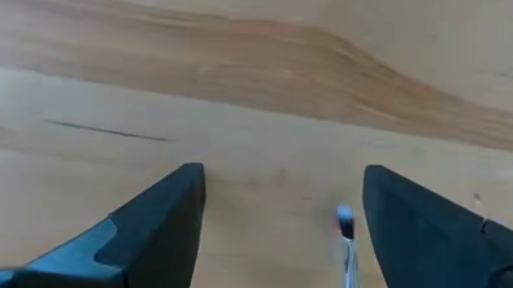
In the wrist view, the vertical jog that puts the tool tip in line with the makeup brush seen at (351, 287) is 1.3 in down.
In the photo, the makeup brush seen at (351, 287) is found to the right of the gripper.
